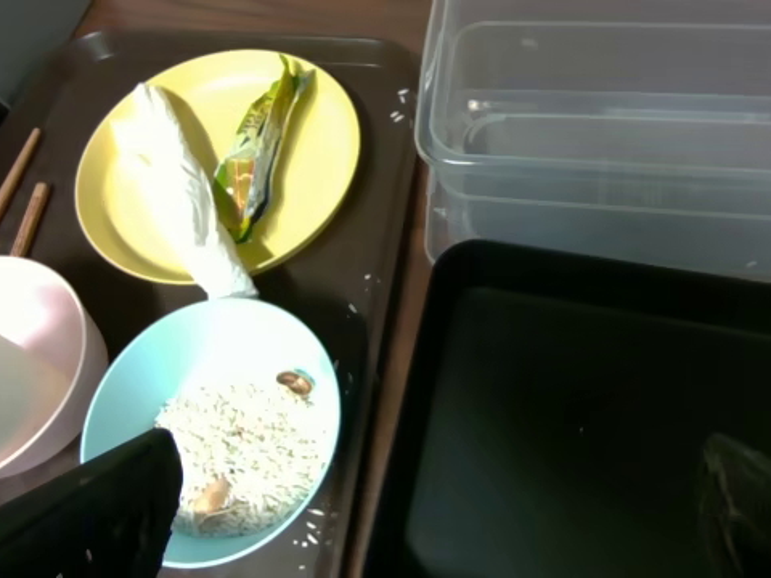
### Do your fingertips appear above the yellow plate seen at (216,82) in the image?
no

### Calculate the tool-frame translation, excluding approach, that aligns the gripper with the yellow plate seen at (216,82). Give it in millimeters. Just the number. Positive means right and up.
(-157, 50)

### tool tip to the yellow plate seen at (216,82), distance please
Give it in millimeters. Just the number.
367

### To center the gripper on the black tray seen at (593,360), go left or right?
right

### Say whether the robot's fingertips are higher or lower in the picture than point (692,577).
higher

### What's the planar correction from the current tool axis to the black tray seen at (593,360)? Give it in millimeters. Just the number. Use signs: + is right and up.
(87, -83)

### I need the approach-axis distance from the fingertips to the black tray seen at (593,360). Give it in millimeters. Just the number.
169

